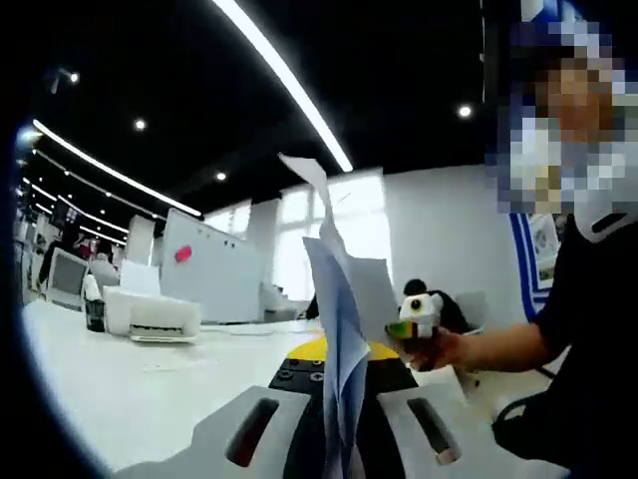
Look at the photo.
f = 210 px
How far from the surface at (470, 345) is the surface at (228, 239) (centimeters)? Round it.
Looks like 144 cm.
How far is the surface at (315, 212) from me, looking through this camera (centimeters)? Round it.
310 cm, roughly.
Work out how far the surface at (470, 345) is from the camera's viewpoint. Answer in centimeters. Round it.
31 cm.
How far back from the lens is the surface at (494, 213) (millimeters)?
About 2069 mm.
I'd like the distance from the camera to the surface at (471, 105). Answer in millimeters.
1771 mm from the camera.
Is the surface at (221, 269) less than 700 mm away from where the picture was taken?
no
